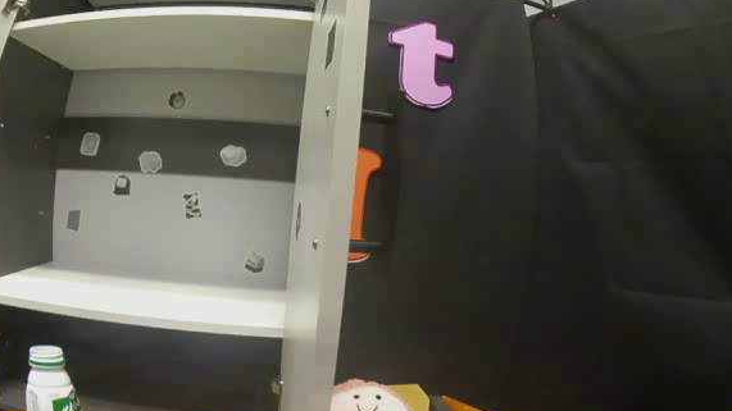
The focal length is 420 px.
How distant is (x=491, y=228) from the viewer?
110.4cm

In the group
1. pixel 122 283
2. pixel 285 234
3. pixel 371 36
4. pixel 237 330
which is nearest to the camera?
pixel 237 330

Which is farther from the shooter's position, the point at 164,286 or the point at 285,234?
the point at 285,234

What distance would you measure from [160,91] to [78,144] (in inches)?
8.25

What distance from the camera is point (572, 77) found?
106.9 centimetres

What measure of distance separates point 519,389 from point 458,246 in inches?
21.92

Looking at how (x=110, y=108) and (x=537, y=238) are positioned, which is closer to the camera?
(x=110, y=108)

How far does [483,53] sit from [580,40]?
320 mm

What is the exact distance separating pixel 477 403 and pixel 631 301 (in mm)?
579

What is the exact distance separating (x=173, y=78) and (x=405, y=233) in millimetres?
696

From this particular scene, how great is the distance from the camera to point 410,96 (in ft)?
3.507

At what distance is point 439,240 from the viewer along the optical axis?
1072 millimetres

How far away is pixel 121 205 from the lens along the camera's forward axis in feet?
2.300

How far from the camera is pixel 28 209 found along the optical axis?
560 millimetres

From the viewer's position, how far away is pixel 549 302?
1069 millimetres

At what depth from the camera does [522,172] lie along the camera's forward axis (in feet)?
3.707

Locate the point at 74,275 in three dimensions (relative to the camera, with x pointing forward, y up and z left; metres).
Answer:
(0.588, -0.134, 0.518)

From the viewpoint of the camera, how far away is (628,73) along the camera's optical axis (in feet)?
2.970

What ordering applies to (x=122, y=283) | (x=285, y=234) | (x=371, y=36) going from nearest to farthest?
1. (x=122, y=283)
2. (x=285, y=234)
3. (x=371, y=36)

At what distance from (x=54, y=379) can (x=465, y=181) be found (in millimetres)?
1036

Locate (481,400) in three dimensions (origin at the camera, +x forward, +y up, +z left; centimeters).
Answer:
(109.0, -66.2, -37.3)

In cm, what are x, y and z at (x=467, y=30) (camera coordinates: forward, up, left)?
(112.5, 61.0, -32.1)

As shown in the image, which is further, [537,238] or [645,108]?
[537,238]
